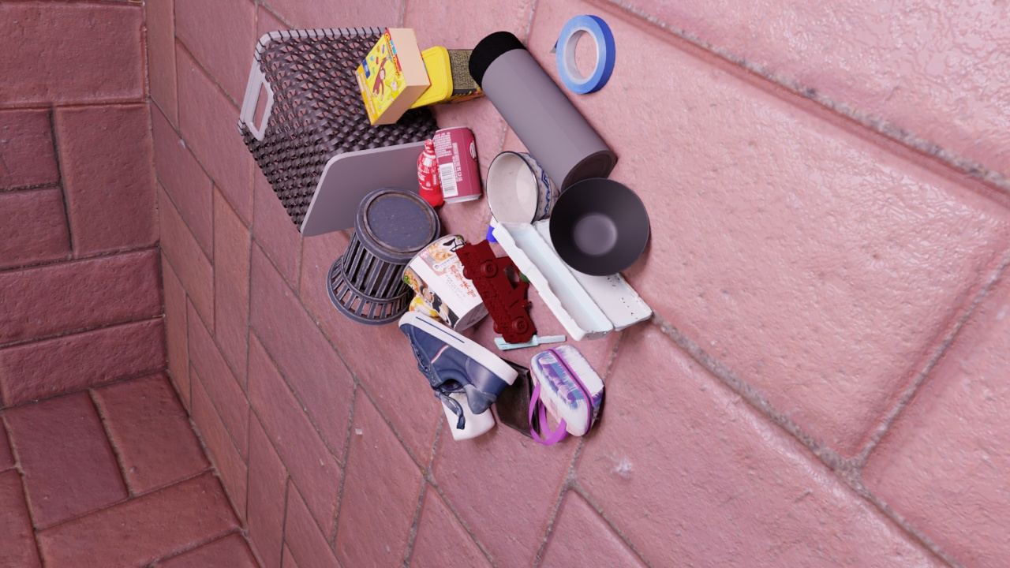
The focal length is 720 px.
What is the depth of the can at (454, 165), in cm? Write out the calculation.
Opposite edges: (451, 127), (464, 201)
Physical span parallel to the image plane ≈ 11.9 cm
Span in the image = √((464 - 451)² + (201 - 127)²) = 75 px
Distance = focal length · physical span / span in the image = 720 · 11.9 / 75 = 114.2 cm
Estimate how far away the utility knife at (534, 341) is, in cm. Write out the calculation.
Opposite edges: (495, 344), (566, 339)
Physical span parallel to the image plane ≈ 11.1 cm
Span in the image = √((566 - 495)² + (344 - 339)²) = 71 px
Distance = focal length · physical span / span in the image = 720 · 11.1 / 71 = 112.6 cm
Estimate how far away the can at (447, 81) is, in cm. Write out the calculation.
Opposite edges: (410, 107), (471, 50)
Physical span parallel to the image plane ≈ 12.5 cm
Span in the image = √((471 - 410)² + (107 - 50)²) = 83 px
Distance = focal length · physical span / span in the image = 720 · 12.5 / 83 = 108.4 cm
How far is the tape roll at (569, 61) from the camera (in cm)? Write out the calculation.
Opposite edges: (583, 15), (583, 94)
Physical span parallel to the image plane ≈ 10.0 cm
Span in the image = 94 - 15 = 79 px
Distance = focal length · physical span / span in the image = 720 · 10.0 / 79 = 91.1 cm
